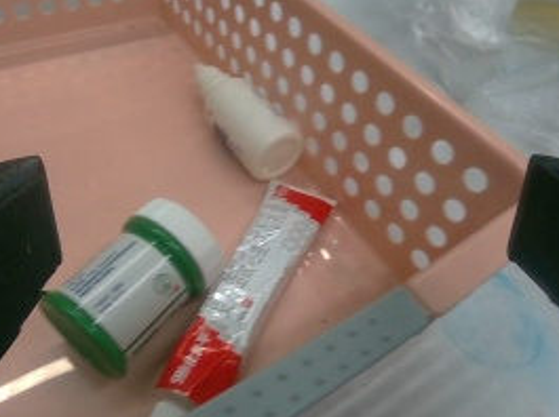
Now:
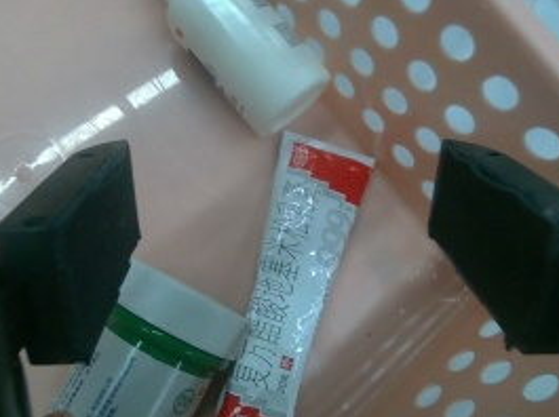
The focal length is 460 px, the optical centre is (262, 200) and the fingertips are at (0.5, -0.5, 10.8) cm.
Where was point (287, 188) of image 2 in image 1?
[268, 206]
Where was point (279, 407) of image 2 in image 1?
[236, 333]
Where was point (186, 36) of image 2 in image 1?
[213, 114]
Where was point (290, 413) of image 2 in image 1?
[243, 340]
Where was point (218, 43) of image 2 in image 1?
[229, 112]
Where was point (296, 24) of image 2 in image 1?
[283, 111]
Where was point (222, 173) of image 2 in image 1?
[224, 200]
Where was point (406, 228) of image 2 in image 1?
[360, 253]
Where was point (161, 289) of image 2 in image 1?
[165, 205]
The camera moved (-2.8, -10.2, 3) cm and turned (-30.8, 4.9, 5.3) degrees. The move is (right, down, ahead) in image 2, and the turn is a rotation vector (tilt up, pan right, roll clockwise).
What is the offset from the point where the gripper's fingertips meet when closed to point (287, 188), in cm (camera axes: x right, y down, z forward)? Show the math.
In image 1: (268, 206)
Lens distortion: small
With the camera's turn undone = (268, 206) rotated by (30.8, -4.9, -5.3) degrees = (213, -65)
Disparity in y = -65 - 188 = -253 px
Pixels from centre = -65 - 200 = -265 px
Depth = (focal length * move down - pixels from centre * move ahead) / disparity = (460 * (-10.2) - (-265) * 3) / (-253) = (-4692 - (-795)) / (-253) = -3897 / (-253) = 15.4 cm
Right of the camera = (x - centre x) * depth / focal length = (287 - 262) * 15.4 / 460 = 0.8 cm
Down from the camera = (y - centre y) * depth / focal length = (188 - 200) * 15.4 / 460 = -0.4 cm
From the fingertips = (right, down, depth) - fingertips = (0.8, -0.4, 15.4) - (0.5, -0.5, 10.8) = (0.3, 0.1, 4.6) cm
Would closing now pinch that exact spot? no
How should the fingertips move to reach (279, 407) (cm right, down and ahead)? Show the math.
In image 1: (236, 333)
Lens distortion: small
With the camera's turn undone = (236, 333) rotated by (30.8, -4.9, -5.3) degrees = (196, 84)
Disparity in y = 84 - 407 = -323 px
Pixels from centre = 84 - 200 = -116 px
Depth = (focal length * move down - pixels from centre * move ahead) / disparity = (460 * (-10.2) - (-116) * 3) / (-323) = (-4692 - (-348)) / (-323) = -4344 / (-323) = 13.4 cm
Right of the camera = (x - centre x) * depth / focal length = (279 - 262) * 13.4 / 460 = 0.5 cm
Down from the camera = (y - centre y) * depth / focal length = (407 - 200) * 13.4 / 460 = 6.0 cm
From the fingertips = (right, down, depth) - fingertips = (0.5, 6.0, 13.4) - (0.5, -0.5, 10.8) = (0.0, 6.5, 2.6) cm
Would closing now pinch that exact spot? no
